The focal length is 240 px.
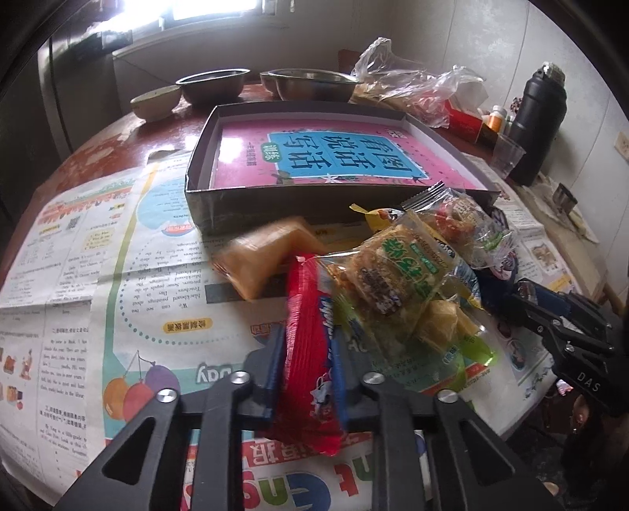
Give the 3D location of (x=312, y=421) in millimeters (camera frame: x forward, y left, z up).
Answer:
(84, -1, -61)

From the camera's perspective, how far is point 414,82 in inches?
12.07

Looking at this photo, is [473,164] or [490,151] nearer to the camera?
[473,164]

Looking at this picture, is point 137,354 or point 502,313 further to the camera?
point 502,313

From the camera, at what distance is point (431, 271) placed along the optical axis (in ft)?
0.364

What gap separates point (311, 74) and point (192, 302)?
1.636 feet

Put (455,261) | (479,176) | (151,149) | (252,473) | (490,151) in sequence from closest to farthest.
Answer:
(252,473)
(455,261)
(479,176)
(151,149)
(490,151)

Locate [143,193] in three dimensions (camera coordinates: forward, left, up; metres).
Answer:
(0.194, 0.167, 0.076)

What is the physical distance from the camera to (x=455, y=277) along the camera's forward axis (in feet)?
0.441

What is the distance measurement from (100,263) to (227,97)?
433mm

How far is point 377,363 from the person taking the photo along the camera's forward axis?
0.123 metres

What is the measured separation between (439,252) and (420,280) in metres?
0.023

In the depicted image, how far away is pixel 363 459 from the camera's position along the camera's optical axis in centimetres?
9.1

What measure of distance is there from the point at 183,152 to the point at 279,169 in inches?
5.58

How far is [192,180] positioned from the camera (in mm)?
158

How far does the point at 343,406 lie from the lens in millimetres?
70

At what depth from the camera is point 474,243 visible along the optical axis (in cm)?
12.8

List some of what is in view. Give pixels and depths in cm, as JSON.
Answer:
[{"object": "blurred orange packet", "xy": [260, 256], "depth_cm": 13.2}, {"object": "ceramic bowl", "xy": [155, 102], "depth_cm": 30.3}, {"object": "red packet", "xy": [311, 370], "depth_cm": 9.4}, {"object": "shallow dark box", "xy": [220, 197], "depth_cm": 14.0}]
